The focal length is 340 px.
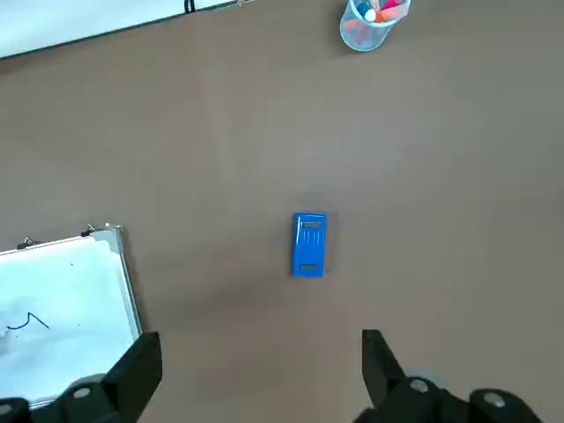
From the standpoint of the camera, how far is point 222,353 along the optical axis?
622mm

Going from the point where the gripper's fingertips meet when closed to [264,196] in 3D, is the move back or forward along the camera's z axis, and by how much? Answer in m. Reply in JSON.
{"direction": "forward", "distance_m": 0.444}

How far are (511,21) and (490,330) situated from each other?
53.6cm

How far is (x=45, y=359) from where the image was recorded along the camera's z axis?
623 millimetres

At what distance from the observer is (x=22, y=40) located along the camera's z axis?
0.57 meters

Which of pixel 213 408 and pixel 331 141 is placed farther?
pixel 213 408

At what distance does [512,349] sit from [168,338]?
2.050 ft

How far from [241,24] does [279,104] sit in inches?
5.94

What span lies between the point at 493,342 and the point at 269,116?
569 millimetres

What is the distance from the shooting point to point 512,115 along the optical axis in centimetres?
58.3

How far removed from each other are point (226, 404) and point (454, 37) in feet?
2.52

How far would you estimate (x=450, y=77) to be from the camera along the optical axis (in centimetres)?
58.0

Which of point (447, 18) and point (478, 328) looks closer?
point (447, 18)

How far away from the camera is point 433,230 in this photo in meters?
0.60

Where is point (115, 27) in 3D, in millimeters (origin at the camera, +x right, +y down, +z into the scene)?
(-287, -318, 580)

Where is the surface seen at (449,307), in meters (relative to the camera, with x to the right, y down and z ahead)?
(0.299, 0.171, 0.609)

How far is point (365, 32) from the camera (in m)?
0.52

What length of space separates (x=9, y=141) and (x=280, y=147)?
482 millimetres

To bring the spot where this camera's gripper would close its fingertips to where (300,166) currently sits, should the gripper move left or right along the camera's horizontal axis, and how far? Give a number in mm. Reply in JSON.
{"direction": "right", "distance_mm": 38}

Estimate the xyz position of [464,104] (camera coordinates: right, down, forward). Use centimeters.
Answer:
(31.2, -18.7, 58.3)

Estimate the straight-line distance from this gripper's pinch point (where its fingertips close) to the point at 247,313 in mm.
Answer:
481

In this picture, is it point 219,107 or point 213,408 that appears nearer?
point 219,107

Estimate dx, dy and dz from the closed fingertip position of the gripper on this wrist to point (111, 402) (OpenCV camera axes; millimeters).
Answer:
(-43, 2, -54)

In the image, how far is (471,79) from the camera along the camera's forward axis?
0.58m

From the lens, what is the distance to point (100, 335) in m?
0.62
